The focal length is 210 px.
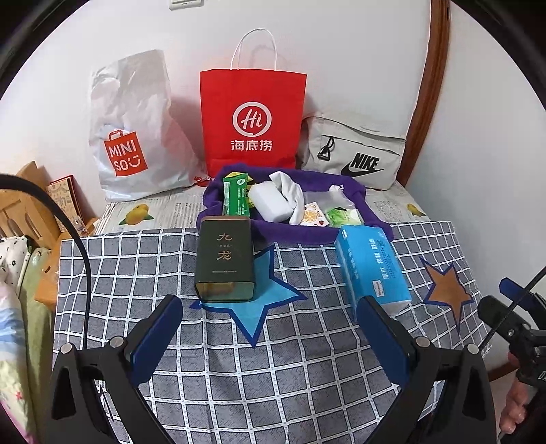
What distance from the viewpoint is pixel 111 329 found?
0.751 ft

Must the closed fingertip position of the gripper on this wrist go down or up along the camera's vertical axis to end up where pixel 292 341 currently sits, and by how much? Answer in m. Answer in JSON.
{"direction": "down", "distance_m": 0.107}

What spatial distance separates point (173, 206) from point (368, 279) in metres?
0.411

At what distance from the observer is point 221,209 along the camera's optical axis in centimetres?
37.6

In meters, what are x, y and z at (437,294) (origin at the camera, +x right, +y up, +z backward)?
(0.347, -0.117, -0.319)

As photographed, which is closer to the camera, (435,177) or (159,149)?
(159,149)

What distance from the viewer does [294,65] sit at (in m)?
0.429

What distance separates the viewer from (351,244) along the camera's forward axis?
0.324 meters

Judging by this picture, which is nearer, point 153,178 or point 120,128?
point 120,128

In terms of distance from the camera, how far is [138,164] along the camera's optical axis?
35.0cm

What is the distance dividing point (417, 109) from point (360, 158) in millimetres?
416

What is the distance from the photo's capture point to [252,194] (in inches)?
15.72

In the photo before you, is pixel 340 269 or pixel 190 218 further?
pixel 190 218

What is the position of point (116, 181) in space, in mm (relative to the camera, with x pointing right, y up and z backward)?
(-345, 126, -370)

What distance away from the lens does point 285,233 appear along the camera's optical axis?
368 mm

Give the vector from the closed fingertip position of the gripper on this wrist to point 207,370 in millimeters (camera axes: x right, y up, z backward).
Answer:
(-77, -130, -83)

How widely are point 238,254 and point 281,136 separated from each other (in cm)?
31.6

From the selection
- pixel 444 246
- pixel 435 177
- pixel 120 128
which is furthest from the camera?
pixel 435 177

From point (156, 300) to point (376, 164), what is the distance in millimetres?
606

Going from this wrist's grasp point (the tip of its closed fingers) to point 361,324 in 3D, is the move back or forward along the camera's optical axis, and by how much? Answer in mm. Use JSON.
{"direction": "back", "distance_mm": 30}

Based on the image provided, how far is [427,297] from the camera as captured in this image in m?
0.314

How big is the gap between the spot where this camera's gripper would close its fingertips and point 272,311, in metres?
0.180

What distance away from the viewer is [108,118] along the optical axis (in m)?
0.256

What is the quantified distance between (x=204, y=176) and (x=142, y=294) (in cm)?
33.7

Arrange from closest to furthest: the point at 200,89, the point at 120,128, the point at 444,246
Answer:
the point at 120,128 → the point at 200,89 → the point at 444,246

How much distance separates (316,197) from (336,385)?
14.61 inches

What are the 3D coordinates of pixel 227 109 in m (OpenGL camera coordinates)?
(-0.091, 0.279, -0.390)
